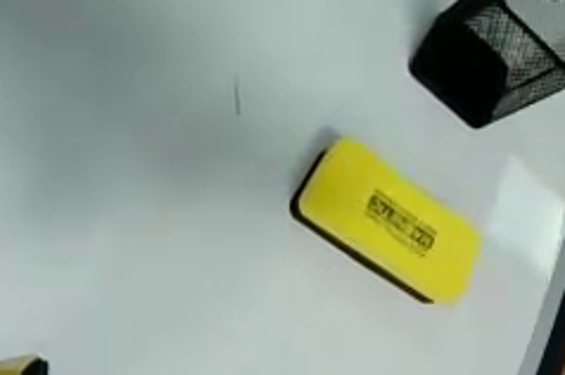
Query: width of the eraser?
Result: 5.5 cm
